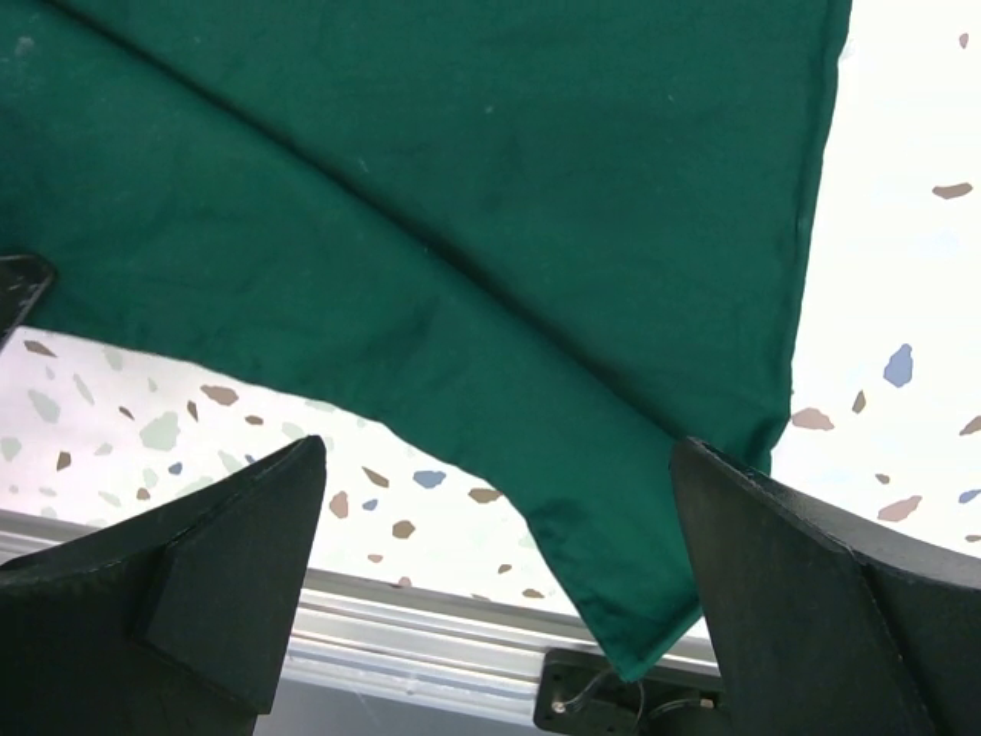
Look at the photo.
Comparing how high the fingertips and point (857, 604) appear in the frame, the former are higher.
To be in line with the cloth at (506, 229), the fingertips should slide 0.003 m right.
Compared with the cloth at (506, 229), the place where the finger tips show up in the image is lower.
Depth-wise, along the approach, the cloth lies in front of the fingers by 0.137 m.
